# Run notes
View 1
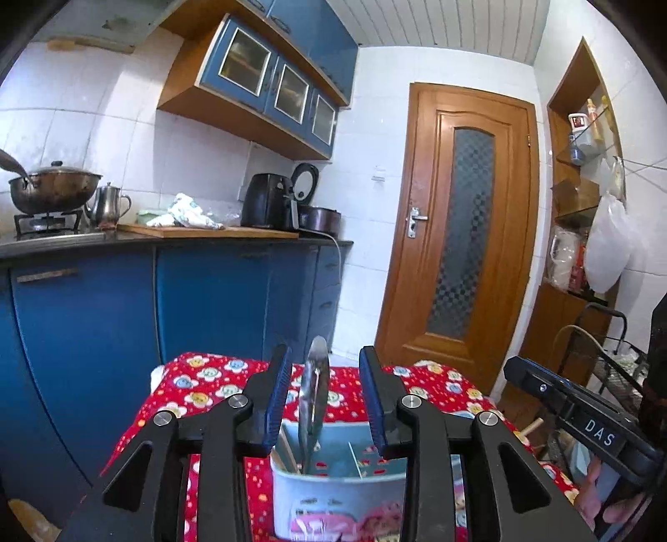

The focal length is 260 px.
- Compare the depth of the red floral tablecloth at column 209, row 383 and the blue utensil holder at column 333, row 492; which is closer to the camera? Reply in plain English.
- The blue utensil holder, I think.
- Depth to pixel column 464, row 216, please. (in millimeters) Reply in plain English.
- I'd say 1299 mm.
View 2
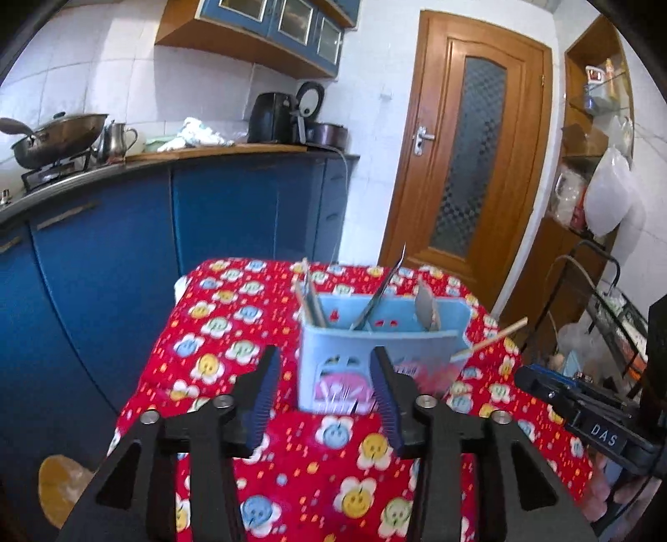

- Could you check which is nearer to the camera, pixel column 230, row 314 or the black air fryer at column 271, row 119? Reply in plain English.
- It looks like pixel column 230, row 314 is nearer.
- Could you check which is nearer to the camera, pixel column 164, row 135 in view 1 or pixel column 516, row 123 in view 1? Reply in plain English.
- That would be pixel column 164, row 135 in view 1.
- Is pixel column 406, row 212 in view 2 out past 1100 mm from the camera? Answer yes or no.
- Yes
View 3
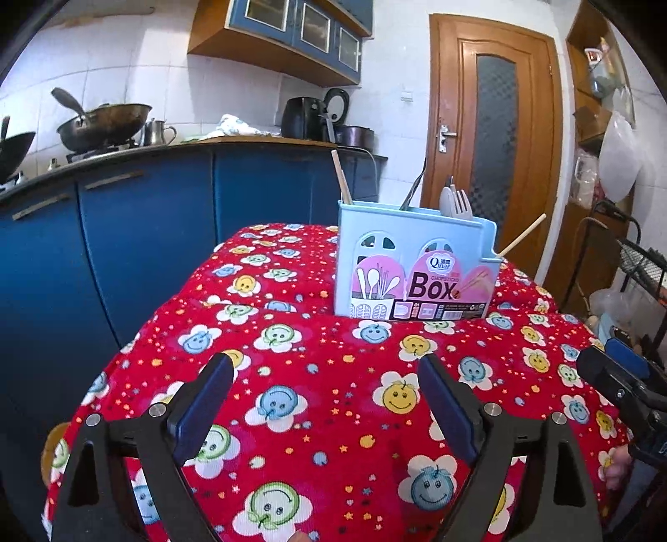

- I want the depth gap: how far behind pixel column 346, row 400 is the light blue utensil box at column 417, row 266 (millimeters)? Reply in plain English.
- The light blue utensil box at column 417, row 266 is farther by 69 mm.
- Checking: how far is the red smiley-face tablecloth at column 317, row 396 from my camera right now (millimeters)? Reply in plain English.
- Approximately 169 mm.
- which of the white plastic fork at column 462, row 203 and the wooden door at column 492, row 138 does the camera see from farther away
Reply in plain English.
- The wooden door.
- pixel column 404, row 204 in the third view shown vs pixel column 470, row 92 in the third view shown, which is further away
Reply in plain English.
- Pixel column 470, row 92 in the third view shown lies farther out.
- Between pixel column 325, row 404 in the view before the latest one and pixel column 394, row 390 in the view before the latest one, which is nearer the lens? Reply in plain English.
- Pixel column 394, row 390 in the view before the latest one.
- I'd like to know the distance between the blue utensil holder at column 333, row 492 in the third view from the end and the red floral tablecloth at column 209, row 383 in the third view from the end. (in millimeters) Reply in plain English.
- Looks like 297 mm.
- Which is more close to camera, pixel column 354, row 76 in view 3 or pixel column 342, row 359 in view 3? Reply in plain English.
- It's pixel column 342, row 359 in view 3.
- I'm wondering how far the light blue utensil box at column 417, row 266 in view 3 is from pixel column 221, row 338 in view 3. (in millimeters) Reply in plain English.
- Around 193 mm.
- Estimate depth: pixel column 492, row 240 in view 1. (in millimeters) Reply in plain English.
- Somewhere near 1251 mm.
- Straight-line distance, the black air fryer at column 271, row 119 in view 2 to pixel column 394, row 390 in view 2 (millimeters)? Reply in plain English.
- Looks like 1267 mm.
